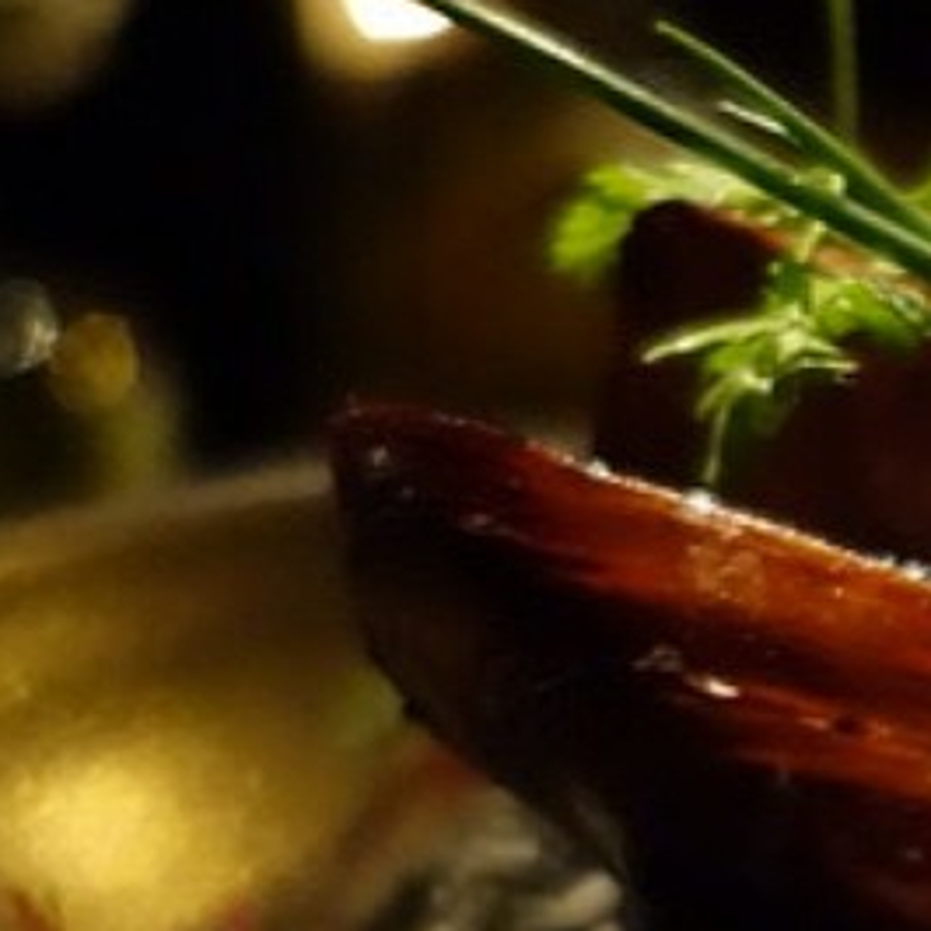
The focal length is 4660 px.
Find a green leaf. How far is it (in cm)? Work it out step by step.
Pixel: (789, 348)
Edge pixels: (698, 393), (908, 292)
Span in the image = √((908 − 698)² + (393 − 292)²) = 233 px
Physical span ≈ 1.1 cm
Depth = focal length × physical span / span in the image = 4660 × 1.1 / 233 = 22.0 cm
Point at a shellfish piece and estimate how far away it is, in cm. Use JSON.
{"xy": [838, 743], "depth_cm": 20.7}
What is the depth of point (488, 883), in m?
0.266
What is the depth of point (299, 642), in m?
0.289
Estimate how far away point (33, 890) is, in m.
0.264
